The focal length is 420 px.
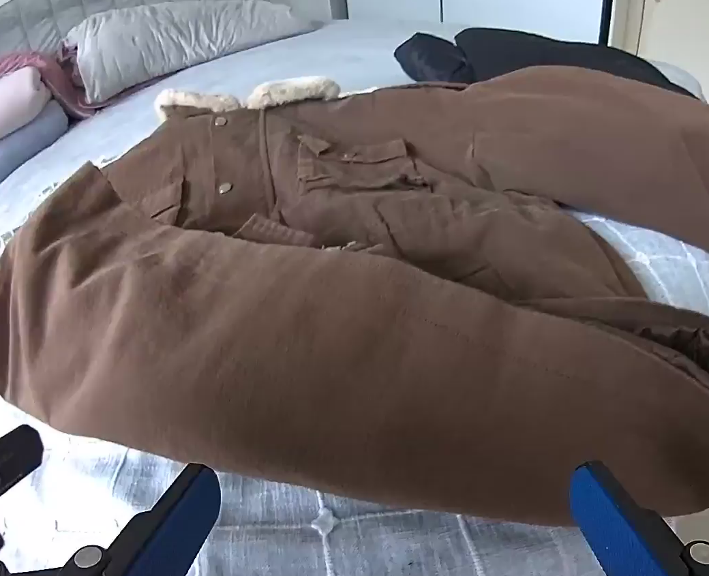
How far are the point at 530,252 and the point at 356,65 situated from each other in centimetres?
78.9

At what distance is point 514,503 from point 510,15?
2.26 metres

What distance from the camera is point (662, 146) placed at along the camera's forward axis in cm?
31.4

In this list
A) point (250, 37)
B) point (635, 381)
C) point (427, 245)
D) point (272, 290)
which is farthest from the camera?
point (250, 37)

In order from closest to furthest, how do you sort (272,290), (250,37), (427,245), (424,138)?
(272,290), (427,245), (424,138), (250,37)

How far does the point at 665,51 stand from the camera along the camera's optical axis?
1555mm

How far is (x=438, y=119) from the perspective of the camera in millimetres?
469

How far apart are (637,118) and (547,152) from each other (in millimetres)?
110

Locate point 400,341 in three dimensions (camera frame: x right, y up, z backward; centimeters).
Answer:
(2.1, -2.4, -19.2)

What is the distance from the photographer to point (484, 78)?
55.6 centimetres

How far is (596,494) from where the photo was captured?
0.277 feet

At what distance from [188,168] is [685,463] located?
54.4 centimetres

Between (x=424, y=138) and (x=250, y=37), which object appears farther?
(x=250, y=37)

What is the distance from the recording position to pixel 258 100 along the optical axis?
1.665 ft

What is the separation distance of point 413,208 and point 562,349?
186mm

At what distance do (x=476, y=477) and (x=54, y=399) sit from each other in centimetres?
24.5

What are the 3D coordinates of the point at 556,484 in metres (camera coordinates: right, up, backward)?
(0.087, -0.084, -0.153)

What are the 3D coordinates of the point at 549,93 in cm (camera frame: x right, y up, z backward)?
(20.8, 22.5, -39.9)

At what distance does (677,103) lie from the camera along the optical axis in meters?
0.33

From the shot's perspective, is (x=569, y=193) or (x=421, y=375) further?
(x=569, y=193)

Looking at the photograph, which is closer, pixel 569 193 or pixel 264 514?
pixel 264 514

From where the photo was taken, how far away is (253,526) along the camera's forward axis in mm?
192

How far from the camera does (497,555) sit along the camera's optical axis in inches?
6.40
